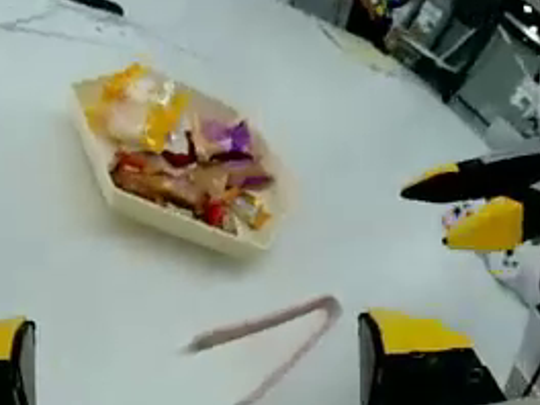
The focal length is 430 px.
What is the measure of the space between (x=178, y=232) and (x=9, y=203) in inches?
4.63

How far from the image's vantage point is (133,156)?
0.324 m

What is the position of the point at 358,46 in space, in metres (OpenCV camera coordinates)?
(0.369, -0.600, 1.621)

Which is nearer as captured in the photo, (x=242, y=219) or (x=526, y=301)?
(x=242, y=219)

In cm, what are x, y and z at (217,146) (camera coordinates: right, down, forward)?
(-4.6, -5.0, 38.0)

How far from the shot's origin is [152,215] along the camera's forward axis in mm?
286

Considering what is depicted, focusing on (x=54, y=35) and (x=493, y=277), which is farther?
(x=493, y=277)

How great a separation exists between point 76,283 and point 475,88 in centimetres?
600.7

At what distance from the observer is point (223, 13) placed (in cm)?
86.1

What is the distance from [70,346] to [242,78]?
1.646 ft

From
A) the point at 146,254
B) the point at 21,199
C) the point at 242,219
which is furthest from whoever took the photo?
the point at 242,219

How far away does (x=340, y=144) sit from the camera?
654 mm

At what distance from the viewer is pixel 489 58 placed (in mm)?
5157

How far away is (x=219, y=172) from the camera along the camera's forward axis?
36.6cm

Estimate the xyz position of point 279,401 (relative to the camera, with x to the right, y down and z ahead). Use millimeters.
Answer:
(11, 131, 263)

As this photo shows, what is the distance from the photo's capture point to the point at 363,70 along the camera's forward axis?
48.50 inches

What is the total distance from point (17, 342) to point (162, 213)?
197 mm

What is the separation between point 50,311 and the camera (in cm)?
21.3

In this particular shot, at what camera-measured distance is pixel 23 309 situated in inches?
7.95

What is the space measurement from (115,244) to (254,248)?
98 mm

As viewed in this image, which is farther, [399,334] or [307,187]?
[307,187]

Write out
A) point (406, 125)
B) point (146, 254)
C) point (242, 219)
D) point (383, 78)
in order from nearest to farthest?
point (146, 254)
point (242, 219)
point (406, 125)
point (383, 78)

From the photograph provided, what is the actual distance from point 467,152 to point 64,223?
4.187 feet
